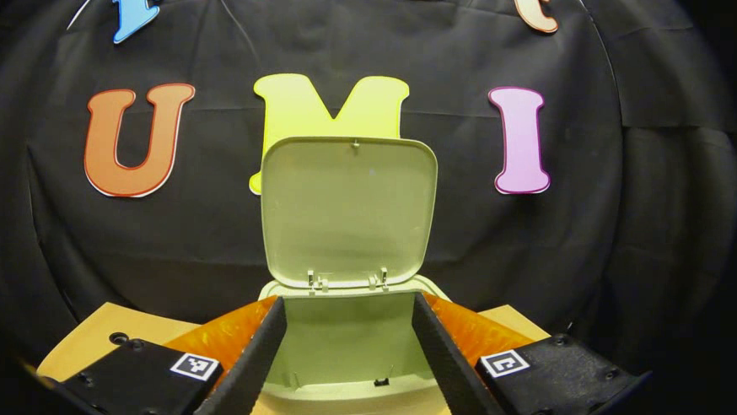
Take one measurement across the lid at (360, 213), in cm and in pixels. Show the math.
Actual size: about 19.5 cm
Opposite edges: (261, 211), (431, 216)
Size in the image = sqrt((431 - 261)^2 + (216 - 211)^2) = 170 px
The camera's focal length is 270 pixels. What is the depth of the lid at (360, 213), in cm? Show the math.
Distance = focal length * actual size / size in the image = 270 * 19.5 / 170 = 31.0 cm
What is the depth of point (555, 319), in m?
0.615
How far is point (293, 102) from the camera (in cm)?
57.3
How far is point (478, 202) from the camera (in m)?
0.594
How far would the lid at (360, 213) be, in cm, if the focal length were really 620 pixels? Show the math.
Distance = focal length * actual size / size in the image = 620 * 19.5 / 170 = 71.1 cm
